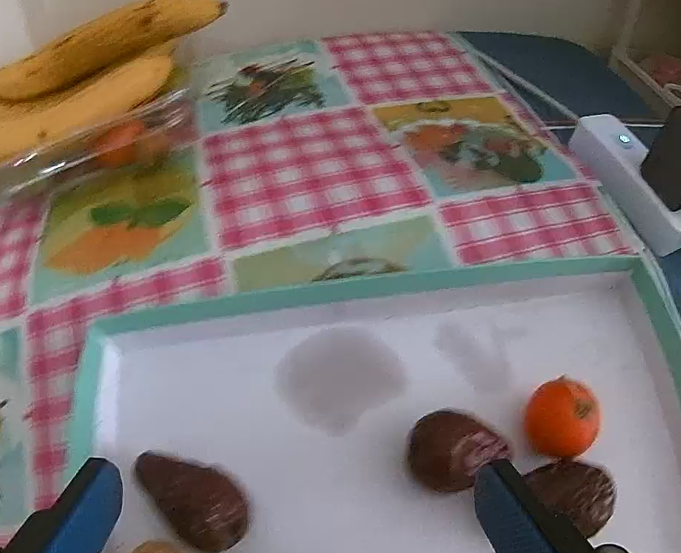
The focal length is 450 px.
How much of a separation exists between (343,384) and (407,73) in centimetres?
27.9

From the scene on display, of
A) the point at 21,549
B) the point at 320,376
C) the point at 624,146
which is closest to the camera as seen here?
the point at 21,549

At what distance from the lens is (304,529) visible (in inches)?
6.37

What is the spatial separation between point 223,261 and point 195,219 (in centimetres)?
3.9

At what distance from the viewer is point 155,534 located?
0.156 m

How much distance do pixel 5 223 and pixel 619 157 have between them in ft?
1.452

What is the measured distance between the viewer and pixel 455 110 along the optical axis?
12.92 inches

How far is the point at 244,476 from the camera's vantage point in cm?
17.4

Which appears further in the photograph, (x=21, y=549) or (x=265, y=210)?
(x=265, y=210)

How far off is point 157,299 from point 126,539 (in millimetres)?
120

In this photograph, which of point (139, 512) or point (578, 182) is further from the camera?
point (578, 182)

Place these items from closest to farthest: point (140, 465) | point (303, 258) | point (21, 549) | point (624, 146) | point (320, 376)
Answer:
point (21, 549)
point (140, 465)
point (320, 376)
point (303, 258)
point (624, 146)

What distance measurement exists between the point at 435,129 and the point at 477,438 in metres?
0.225

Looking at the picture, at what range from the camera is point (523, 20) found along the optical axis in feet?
1.391

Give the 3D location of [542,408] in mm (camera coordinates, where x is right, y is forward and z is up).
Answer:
(86, 171, -52)

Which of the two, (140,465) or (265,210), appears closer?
(140,465)

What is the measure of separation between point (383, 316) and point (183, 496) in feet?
0.403

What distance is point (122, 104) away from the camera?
0.248 m

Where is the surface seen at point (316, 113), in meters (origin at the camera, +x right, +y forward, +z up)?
(-0.016, 0.321, 0.121)

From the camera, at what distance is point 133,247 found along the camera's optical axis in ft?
0.787

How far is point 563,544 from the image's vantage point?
0.222 feet

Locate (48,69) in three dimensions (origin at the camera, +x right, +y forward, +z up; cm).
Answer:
(-19.1, 23.7, 15.0)

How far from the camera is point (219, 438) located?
18.3 centimetres
